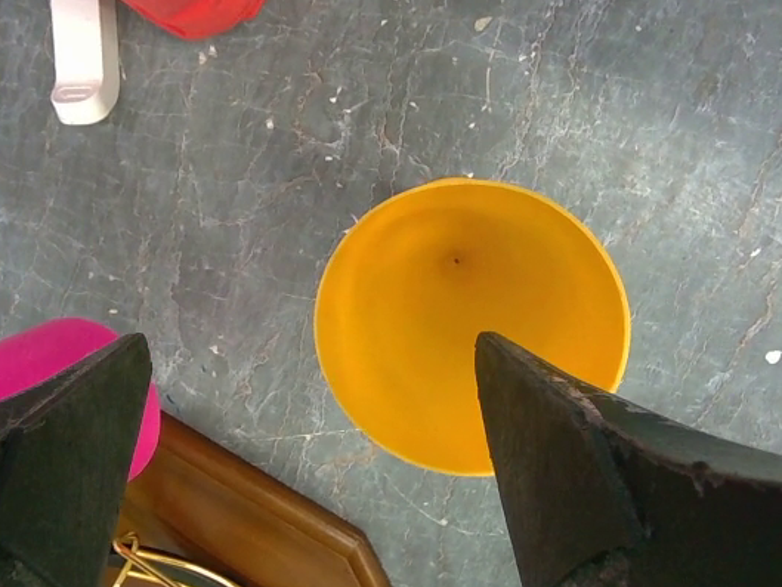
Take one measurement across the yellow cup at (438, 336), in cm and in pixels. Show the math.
Real size ≈ 8.1 cm
Edge pixels: (341, 402), (591, 234)
Apparent size = √((591 - 341)² + (402 - 234)²) = 301 px
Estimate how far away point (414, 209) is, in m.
0.179
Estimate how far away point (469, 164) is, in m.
0.306
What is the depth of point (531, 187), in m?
0.302
